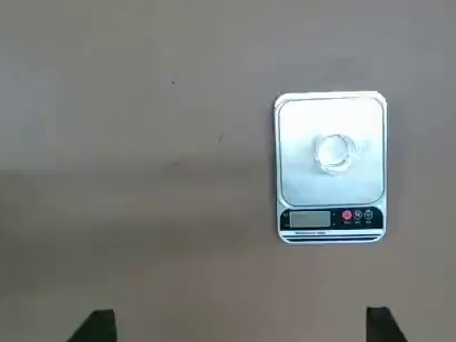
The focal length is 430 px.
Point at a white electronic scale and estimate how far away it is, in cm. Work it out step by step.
Pixel: (313, 188)
Opposite edges: (330, 93), (333, 241)
Apparent size = √((333 − 330)² + (241 − 93)²) = 148 px
Physical size ≈ 20.0 cm
Depth = focal length × physical size ÷ apparent size = 430 × 20.0 ÷ 148 = 58.1 cm
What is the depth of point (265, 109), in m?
0.580
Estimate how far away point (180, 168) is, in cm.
59.3
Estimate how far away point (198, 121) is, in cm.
58.5
